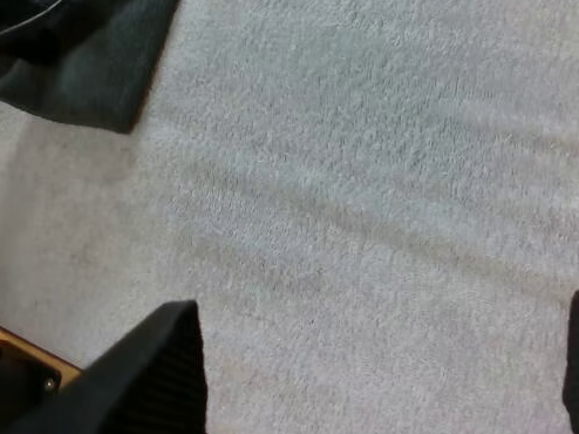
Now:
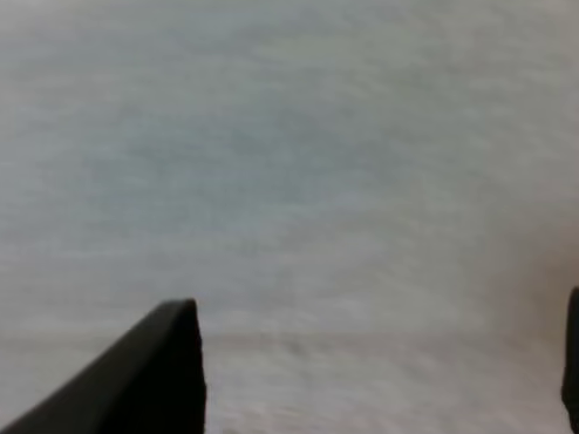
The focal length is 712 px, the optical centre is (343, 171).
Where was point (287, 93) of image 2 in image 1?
out of view
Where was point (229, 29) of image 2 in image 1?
out of view
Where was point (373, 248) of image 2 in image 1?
out of view
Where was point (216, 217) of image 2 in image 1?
out of view
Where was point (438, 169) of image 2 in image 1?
out of view
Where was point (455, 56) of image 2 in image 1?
out of view
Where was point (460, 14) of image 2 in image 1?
out of view
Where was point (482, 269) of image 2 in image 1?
out of view
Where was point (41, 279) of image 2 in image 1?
[477, 66]
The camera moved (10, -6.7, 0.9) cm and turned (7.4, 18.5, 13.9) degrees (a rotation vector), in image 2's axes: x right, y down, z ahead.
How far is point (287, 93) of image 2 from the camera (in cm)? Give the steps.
Same point in image 1: out of view, so can't triangulate
Depth ≈ 38.6 cm
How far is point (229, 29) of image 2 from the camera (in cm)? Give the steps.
Same point in image 1: out of view, so can't triangulate
Depth ≈ 40.6 cm
